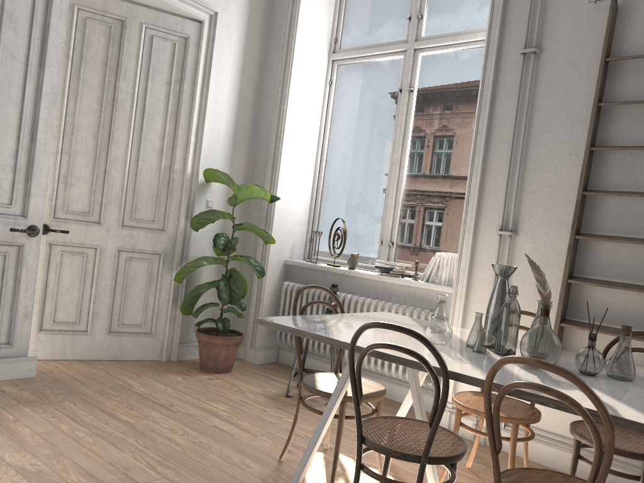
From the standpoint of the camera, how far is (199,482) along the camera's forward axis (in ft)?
8.39

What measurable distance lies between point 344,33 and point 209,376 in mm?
3296

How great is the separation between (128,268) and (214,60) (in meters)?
1.87

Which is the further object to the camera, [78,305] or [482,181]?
[78,305]

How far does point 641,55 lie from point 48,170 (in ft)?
12.2

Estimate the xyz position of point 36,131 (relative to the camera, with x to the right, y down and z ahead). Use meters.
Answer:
(-1.88, -0.76, 3.68)

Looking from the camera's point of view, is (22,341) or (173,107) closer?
(22,341)

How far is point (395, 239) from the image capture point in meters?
4.68

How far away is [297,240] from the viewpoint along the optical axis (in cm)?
518

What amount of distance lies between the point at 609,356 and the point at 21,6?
164 inches

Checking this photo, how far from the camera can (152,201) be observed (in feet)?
14.8

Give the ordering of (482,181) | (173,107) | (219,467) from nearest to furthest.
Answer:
(219,467) → (482,181) → (173,107)

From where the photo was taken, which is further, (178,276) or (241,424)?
(178,276)

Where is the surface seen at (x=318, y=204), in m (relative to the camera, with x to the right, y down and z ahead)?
(-0.03, -0.40, 5.24)

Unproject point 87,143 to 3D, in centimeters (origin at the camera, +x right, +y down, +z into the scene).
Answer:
(-179, -79, 427)

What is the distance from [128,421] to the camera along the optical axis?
3.19 metres

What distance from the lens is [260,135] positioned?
16.7 ft

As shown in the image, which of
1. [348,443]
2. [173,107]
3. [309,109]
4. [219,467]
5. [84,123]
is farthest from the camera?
[309,109]

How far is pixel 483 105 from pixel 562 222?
953 millimetres

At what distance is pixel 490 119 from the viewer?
12.1 ft

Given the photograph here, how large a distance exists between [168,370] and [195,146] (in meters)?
1.83

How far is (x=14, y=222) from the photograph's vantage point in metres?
3.64

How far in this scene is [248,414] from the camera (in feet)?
11.7
